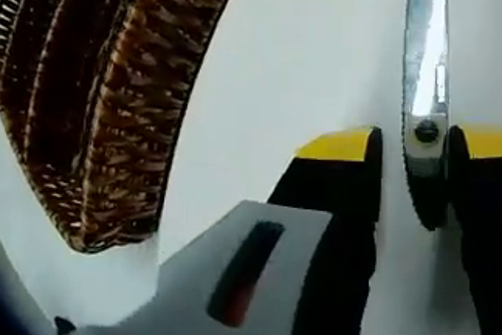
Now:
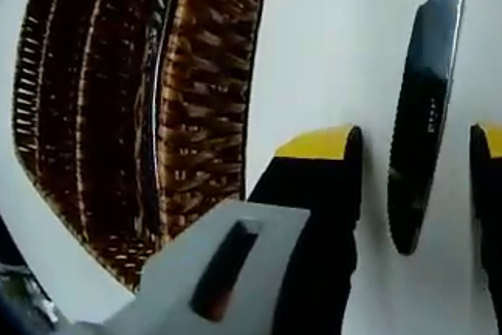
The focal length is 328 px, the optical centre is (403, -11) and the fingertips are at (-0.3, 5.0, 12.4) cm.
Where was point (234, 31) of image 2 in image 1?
[194, 15]
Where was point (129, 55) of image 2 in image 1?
[103, 7]
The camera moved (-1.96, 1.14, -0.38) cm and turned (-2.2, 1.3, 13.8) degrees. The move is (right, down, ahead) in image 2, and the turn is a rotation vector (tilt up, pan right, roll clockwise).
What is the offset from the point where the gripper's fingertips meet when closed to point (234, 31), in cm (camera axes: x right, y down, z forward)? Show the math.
Same point in image 1: (194, 15)
Lens distortion: too large to triangulate
Depth by eye ≈ 13.3 cm
Right of the camera ≈ -7.6 cm
Down from the camera ≈ 1.9 cm
Offset = (right, down, depth) - fingertips = (-7.6, 1.9, 13.3) - (-0.3, 5.0, 12.4) = (-7.3, -3.1, 0.9) cm
Between the fingers? no
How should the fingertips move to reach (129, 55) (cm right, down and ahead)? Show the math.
Same point in image 1: (103, 7)
Lens distortion: too large to triangulate
Depth by eye ≈ 13.9 cm
Right of the camera ≈ -16.1 cm
Down from the camera ≈ 3.8 cm
Offset = (right, down, depth) - fingertips = (-16.1, 3.8, 13.9) - (-0.3, 5.0, 12.4) = (-15.8, -1.2, 1.5) cm
Between the fingers? no
